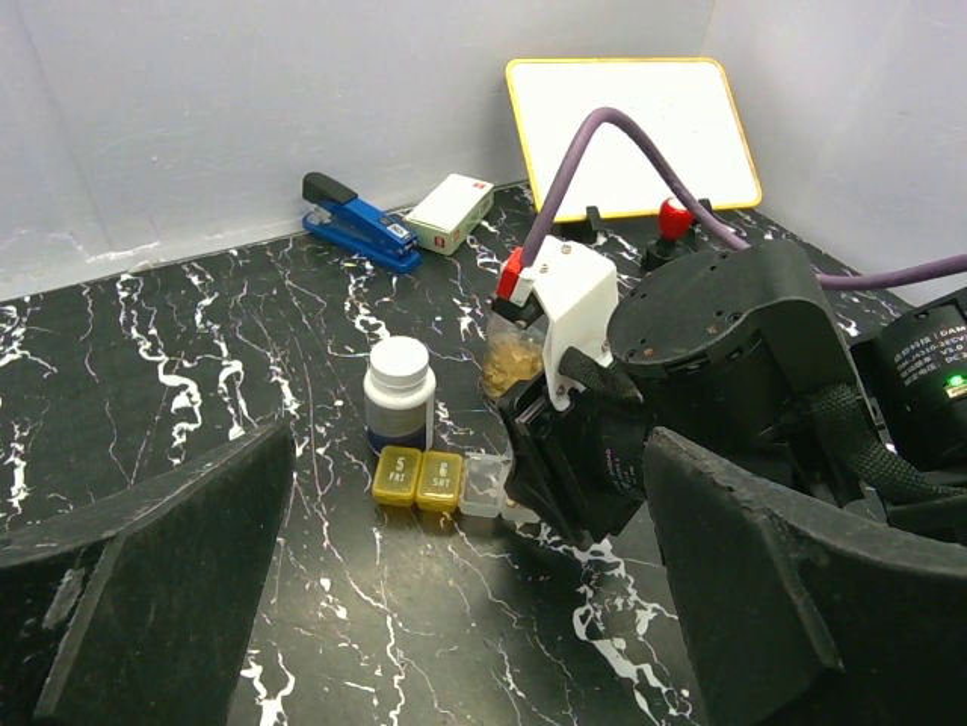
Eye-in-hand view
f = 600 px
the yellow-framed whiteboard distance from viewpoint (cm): 73.1
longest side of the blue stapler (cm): 14.2
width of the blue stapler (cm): 5.2
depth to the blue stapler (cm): 62.1
